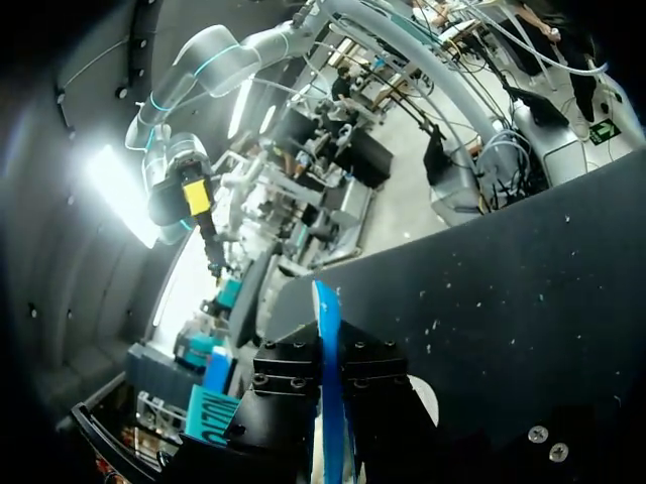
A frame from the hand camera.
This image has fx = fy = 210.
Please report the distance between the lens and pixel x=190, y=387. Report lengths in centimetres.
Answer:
107.8
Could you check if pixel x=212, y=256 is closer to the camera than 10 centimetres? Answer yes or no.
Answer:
No.
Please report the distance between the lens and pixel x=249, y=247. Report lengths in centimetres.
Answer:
431.2
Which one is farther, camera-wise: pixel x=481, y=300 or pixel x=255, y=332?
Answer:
pixel x=255, y=332
